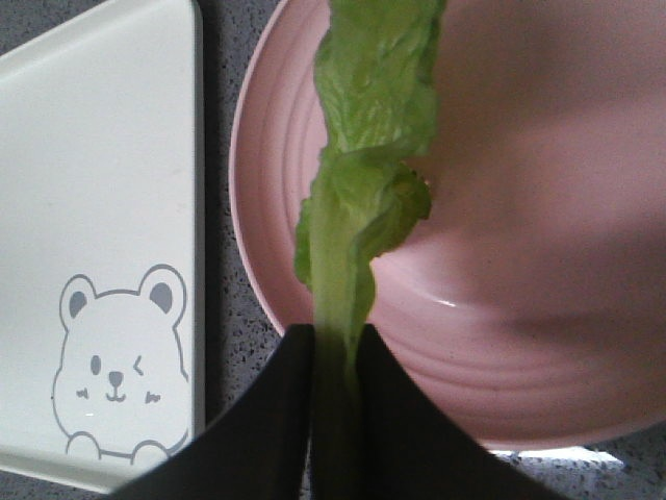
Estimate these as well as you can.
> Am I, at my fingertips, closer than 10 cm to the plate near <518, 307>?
yep
